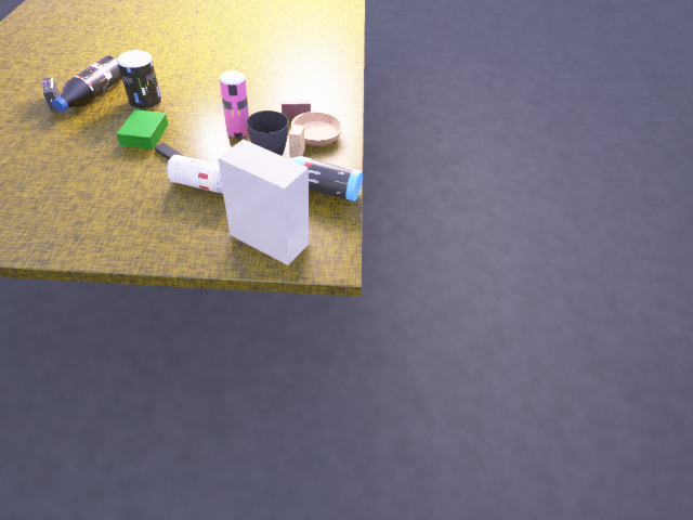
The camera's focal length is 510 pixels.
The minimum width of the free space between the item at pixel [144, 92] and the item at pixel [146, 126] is 45 mm.
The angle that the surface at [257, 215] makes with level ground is 90°.
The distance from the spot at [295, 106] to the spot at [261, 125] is 112 mm.
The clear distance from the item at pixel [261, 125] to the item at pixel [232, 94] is 30 mm.
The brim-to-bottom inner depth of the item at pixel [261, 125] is 69 mm.
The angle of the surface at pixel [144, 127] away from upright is 90°.
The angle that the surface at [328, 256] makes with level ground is 0°.
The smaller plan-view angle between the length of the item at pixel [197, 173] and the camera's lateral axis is 16°.
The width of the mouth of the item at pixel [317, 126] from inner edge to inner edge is 106 mm.
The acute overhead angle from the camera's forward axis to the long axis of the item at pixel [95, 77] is 17°.
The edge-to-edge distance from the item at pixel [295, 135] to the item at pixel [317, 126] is 8 mm.
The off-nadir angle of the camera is 43°.
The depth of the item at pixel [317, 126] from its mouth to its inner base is 19 mm.
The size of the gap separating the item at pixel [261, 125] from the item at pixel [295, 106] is 81 mm.
